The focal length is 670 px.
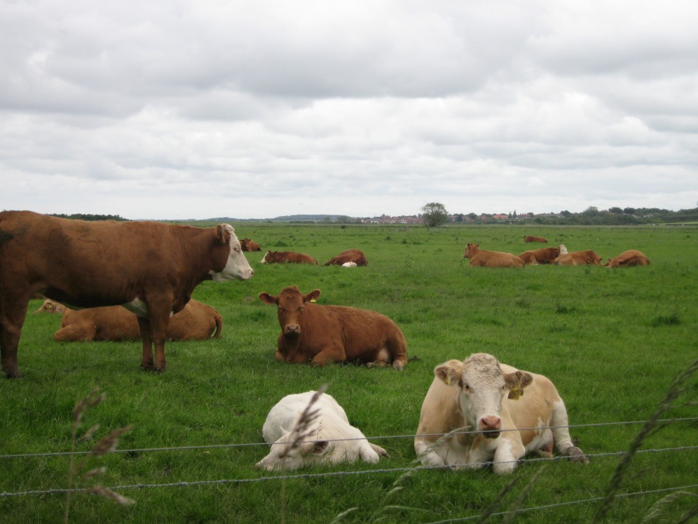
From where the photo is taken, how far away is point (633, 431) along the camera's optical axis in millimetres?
7756

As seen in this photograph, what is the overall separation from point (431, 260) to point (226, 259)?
20.1 metres

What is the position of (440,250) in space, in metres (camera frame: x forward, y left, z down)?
(36.52, -5.01, -0.65)

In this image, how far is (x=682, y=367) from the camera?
11.0 m

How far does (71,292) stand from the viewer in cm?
900

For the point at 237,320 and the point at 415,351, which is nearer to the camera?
the point at 415,351

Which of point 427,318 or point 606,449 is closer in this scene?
point 606,449

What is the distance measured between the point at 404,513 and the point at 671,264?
25446mm

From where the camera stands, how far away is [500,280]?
21624 millimetres

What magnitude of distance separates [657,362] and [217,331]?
26.6 feet

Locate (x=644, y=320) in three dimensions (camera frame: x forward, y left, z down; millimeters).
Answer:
(15710, -6973, 1391)

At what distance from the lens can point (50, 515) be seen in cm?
482

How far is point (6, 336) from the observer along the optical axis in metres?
8.52

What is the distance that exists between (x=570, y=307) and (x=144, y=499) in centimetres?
1443

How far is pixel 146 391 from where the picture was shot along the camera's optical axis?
26.3 ft

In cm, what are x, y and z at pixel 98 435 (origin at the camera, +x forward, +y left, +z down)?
(658, 247, 171)

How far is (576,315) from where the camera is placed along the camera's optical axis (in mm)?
16745

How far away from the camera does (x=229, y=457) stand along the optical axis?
6251 mm

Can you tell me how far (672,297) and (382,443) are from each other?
15029mm

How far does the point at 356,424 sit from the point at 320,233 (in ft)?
185

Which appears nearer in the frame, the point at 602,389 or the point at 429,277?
the point at 602,389

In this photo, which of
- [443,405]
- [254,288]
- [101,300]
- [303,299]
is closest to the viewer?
[443,405]

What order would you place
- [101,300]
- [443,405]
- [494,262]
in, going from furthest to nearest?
[494,262]
[101,300]
[443,405]
